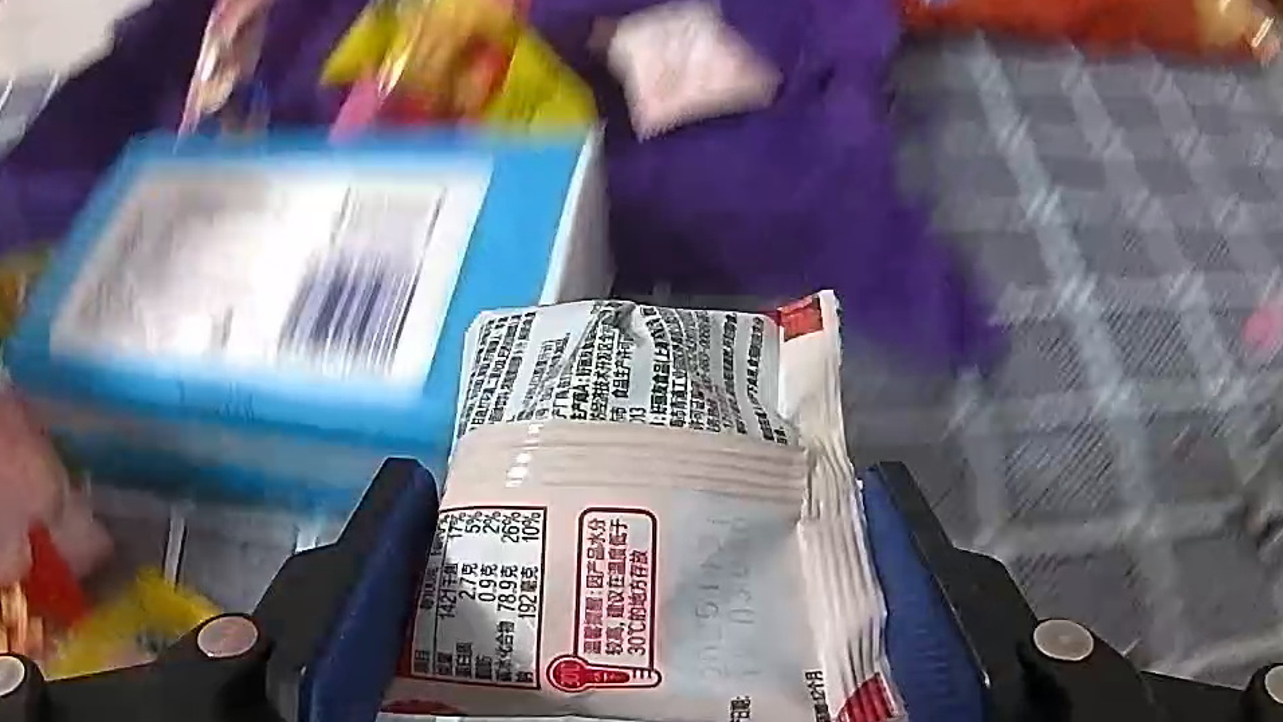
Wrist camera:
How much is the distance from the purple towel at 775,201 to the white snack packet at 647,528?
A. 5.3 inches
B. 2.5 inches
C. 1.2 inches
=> A
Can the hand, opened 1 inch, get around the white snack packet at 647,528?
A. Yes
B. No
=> B
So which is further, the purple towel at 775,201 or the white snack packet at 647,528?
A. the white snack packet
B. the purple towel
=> B
